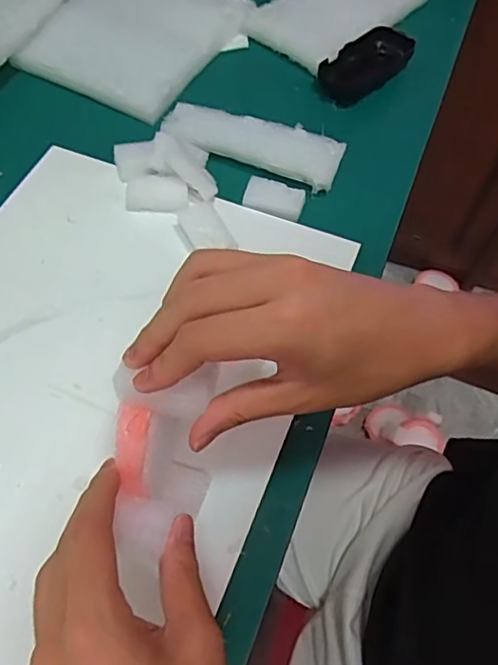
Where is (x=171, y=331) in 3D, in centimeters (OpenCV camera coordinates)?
(-3.5, -0.1, 25.7)

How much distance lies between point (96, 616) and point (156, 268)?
0.939 ft

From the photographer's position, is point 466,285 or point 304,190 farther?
point 466,285

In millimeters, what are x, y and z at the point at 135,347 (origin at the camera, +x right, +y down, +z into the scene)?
(-53, 7, 268)

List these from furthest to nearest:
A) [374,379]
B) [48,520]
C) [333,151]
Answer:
[333,151], [48,520], [374,379]

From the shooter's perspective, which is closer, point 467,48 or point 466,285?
point 467,48

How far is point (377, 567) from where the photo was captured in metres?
0.506

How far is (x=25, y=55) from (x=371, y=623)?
0.626 m

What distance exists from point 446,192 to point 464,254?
0.255m

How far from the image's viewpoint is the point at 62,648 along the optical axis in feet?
0.727

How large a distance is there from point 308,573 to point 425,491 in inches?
5.36

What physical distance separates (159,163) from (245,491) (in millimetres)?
283

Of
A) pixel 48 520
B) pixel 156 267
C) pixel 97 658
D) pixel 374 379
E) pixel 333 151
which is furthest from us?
pixel 333 151

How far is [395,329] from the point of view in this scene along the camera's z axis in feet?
0.844

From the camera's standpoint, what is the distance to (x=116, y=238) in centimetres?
47.7

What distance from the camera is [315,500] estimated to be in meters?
0.570

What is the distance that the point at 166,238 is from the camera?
479 millimetres

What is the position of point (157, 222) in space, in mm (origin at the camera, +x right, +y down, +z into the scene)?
(-78, -94, 485)

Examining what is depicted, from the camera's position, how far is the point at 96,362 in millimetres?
422

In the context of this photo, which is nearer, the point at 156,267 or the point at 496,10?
the point at 156,267

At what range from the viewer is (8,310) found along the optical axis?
44.2cm

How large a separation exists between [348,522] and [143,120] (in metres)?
0.426

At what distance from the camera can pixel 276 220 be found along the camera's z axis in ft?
1.590
